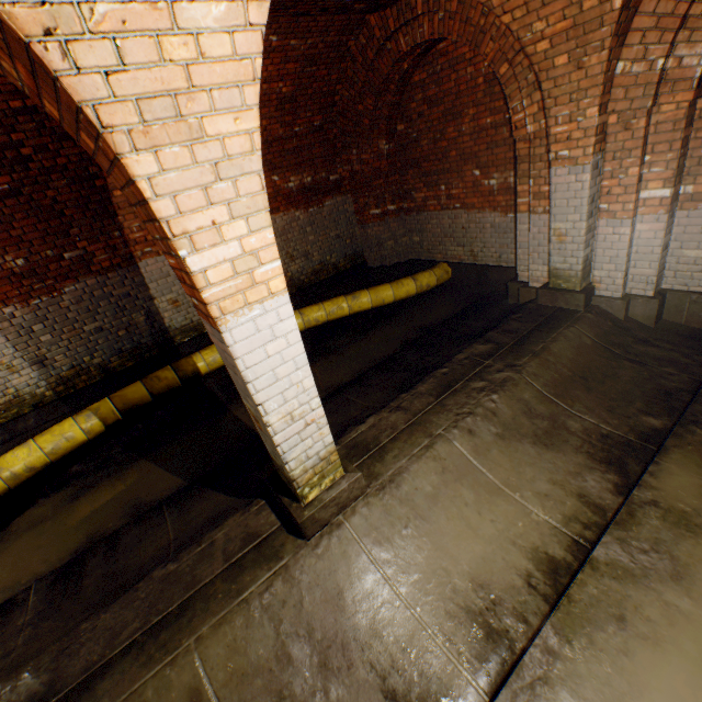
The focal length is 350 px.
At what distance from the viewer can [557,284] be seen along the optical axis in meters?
4.97

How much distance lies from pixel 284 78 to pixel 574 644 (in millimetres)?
7690

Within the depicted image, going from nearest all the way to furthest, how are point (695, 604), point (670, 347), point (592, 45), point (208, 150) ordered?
point (208, 150)
point (695, 604)
point (592, 45)
point (670, 347)

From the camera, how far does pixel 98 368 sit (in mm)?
5973

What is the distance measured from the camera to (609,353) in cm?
422

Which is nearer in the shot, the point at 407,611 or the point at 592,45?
the point at 407,611

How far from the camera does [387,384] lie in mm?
4844

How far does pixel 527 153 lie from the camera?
4859mm

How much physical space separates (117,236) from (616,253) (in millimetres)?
7207

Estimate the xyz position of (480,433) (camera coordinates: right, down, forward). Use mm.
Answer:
(1269, 809, 3428)

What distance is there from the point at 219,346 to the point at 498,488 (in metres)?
2.60

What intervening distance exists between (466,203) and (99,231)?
6.25 m

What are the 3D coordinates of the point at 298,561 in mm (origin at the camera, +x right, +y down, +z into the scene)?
(-391, 1578, 2637)

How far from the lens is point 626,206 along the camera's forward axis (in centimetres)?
413

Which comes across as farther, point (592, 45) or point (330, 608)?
point (592, 45)

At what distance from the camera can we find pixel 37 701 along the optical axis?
2236mm

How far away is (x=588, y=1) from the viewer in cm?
324

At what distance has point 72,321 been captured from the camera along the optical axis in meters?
5.60

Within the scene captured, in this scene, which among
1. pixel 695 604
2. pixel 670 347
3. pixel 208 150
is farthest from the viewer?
pixel 670 347

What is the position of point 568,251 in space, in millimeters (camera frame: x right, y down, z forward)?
(2886, -1316, 4652)

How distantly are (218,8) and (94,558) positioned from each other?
453 centimetres

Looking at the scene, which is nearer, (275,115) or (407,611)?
(407,611)

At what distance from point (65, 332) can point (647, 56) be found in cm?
818
